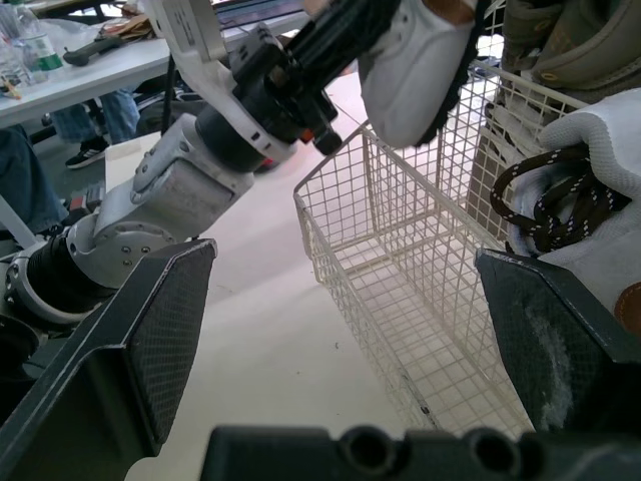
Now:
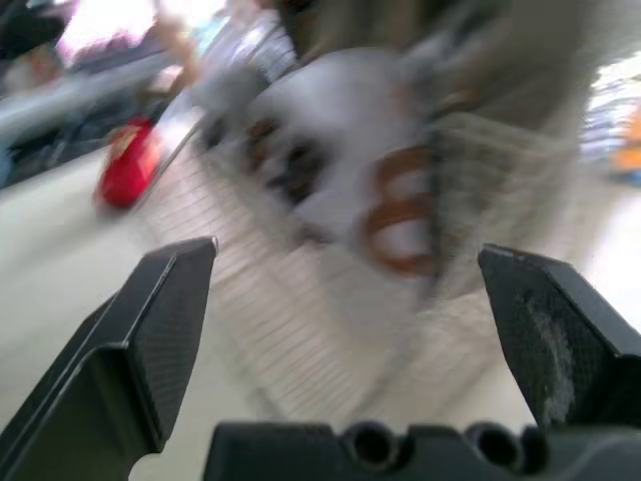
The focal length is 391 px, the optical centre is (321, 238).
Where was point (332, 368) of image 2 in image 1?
[473, 387]
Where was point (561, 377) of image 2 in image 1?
on the gripper
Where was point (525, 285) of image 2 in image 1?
on the gripper
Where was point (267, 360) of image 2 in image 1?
[402, 359]
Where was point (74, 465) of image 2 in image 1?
on the gripper
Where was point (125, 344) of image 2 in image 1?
on the gripper
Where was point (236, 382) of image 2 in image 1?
[368, 375]
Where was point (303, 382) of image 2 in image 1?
[441, 394]
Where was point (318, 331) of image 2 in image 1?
[460, 341]
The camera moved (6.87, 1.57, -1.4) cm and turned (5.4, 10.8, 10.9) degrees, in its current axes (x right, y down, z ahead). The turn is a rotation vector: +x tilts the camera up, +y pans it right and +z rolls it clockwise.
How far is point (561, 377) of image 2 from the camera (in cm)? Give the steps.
Same point in image 1: it moves with the camera, so can't triangulate
Depth by eye ~ 6.8 cm
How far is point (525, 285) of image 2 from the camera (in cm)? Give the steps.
Same point in image 1: it moves with the camera, so can't triangulate
Depth by eye ~ 7.9 cm
